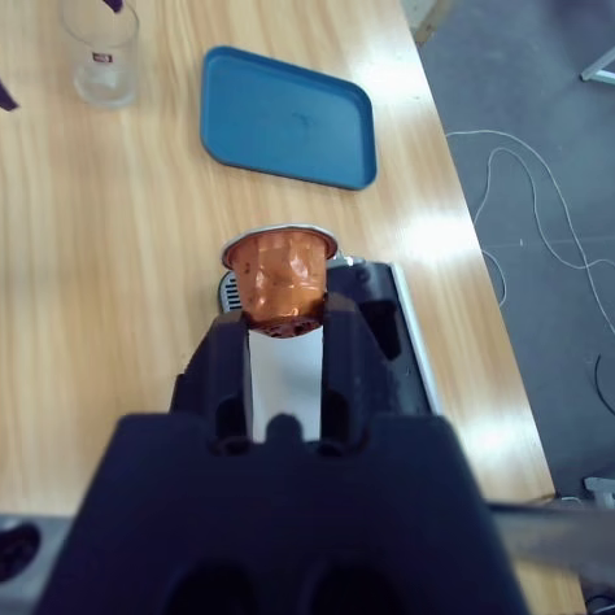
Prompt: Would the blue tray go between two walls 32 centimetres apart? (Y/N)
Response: Y.

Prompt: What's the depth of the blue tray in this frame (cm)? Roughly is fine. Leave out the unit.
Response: 50

